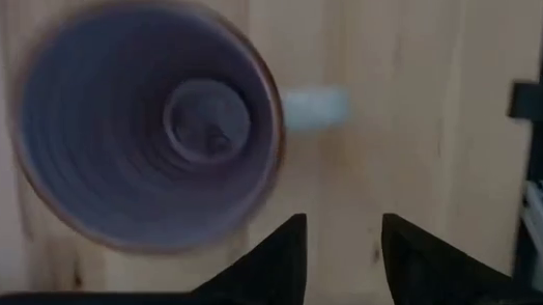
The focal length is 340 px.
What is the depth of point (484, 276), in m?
0.066
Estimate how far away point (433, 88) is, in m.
0.225
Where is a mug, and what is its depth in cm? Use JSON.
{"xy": [145, 129], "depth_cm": 17.5}
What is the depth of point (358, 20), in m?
0.211
